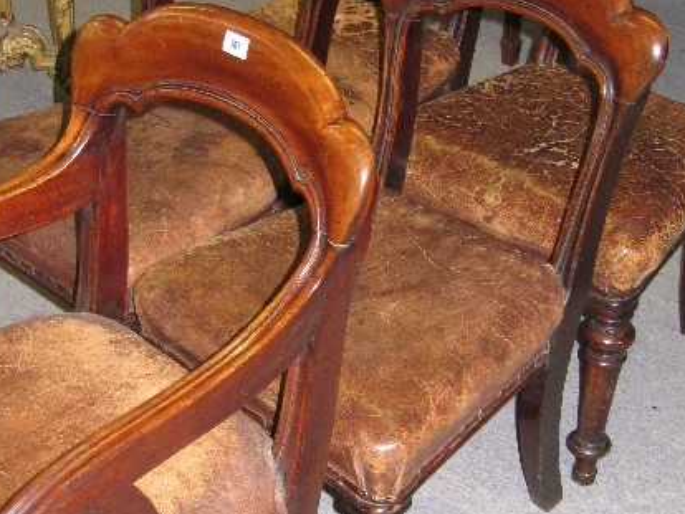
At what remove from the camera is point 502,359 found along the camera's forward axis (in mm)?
1447

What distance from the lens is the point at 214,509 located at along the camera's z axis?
1.13m

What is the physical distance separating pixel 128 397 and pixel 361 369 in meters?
0.29

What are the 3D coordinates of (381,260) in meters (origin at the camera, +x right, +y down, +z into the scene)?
(0.05, 0.01, 1.54)

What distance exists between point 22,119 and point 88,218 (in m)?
0.56

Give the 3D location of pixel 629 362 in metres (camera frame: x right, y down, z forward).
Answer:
(0.53, 0.20, 2.16)

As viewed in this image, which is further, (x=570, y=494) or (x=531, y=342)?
(x=570, y=494)

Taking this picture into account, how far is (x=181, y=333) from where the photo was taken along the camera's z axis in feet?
4.91

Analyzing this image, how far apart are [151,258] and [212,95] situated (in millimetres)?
486

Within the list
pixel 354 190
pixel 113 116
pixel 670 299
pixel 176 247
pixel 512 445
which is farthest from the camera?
pixel 670 299

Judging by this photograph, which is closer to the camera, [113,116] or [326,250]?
[326,250]

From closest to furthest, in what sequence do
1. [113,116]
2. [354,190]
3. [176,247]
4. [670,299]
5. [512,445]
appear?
[354,190]
[113,116]
[176,247]
[512,445]
[670,299]

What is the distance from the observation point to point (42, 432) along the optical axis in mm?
1155

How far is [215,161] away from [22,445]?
728mm

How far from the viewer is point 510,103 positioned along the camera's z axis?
6.35 feet

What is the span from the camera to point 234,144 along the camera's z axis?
1.81 m

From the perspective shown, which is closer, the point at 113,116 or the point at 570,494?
the point at 113,116

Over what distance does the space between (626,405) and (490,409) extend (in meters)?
0.63

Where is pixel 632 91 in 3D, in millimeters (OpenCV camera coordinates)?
(333, -187, 1380)

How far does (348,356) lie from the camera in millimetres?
1379

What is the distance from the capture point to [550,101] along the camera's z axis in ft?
6.36

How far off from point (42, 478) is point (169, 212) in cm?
87

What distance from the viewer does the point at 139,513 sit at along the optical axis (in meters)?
0.92
